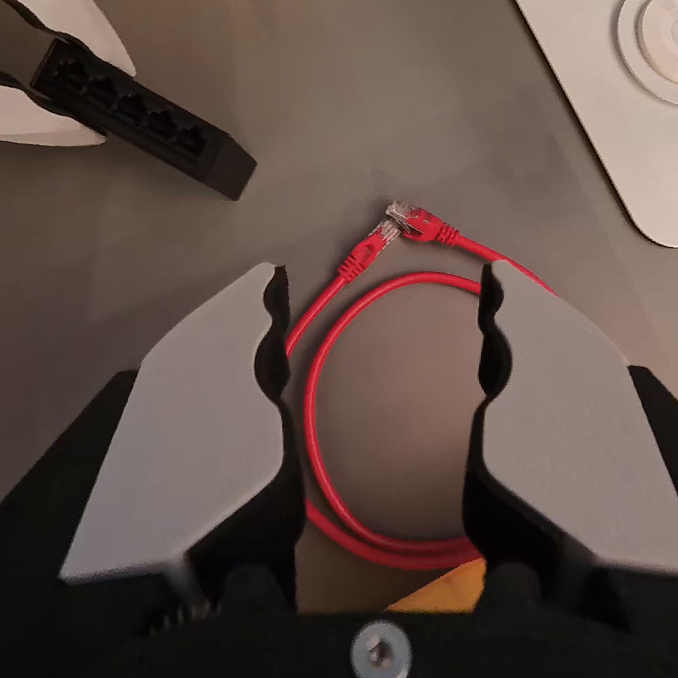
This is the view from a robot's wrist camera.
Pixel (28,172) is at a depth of 27.2 centimeters.
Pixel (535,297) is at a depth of 10.8 centimeters.
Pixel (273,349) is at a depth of 10.4 centimeters.
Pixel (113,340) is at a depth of 26.8 centimeters.
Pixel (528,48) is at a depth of 28.3 centimeters.
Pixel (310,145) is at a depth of 27.6 centimeters.
